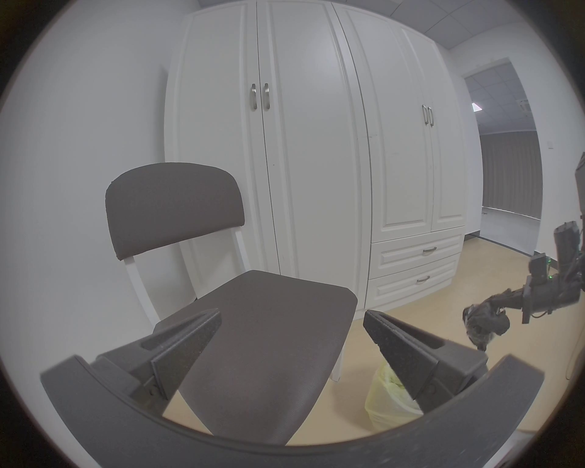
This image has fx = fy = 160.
Compare the depth of the spot at (352, 301) and the spot at (162, 270); which is closer to the camera? spot at (352, 301)
Between the spot at (404, 272) and the spot at (347, 106), how far is it? (Unit: centimeters) Just the number. 82.2
the spot at (303, 97) further from lens than the spot at (169, 298) No
Let me know the depth of the spot at (347, 106). (Unit: centimeters) Just the number. 48.8
The spot at (404, 272) closer than the spot at (303, 90)? No
Judging from the image, how far is the spot at (162, 270) from the spot at (303, 90)? (Unit: centimeters) Just the number. 101.8
